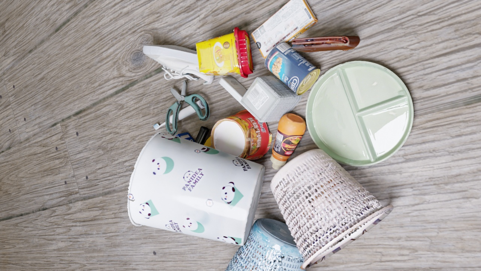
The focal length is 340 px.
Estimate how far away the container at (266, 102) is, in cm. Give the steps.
Opposite edges: (253, 81), (292, 110)
Real span parallel to the image plane ≈ 11.5 cm
Span in the image = √((292 − 253)² + (110 − 81)²) = 49 px
Distance = focal length × real span ÷ span in the image = 340 × 11.5 ÷ 49 = 79.8 cm
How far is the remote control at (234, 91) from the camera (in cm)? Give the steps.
Opposite edges: (222, 77), (243, 96)
Real span parallel to the image plane ≈ 7.4 cm
Span in the image = √((243 − 222)² + (96 − 77)²) = 28 px
Distance = focal length × real span ÷ span in the image = 340 × 7.4 ÷ 28 = 89.9 cm
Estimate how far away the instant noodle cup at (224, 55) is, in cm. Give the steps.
Opposite edges: (196, 52), (251, 52)
Real span parallel to the image plane ≈ 13.6 cm
Span in the image = 251 − 196 = 55 px
Distance = focal length × real span ÷ span in the image = 340 × 13.6 ÷ 55 = 84.1 cm
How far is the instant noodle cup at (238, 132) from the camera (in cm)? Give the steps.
Opposite edges: (214, 124), (271, 144)
Real span parallel to the image plane ≈ 15.5 cm
Span in the image = √((271 − 214)² + (144 − 124)²) = 60 px
Distance = focal length × real span ÷ span in the image = 340 × 15.5 ÷ 60 = 87.8 cm
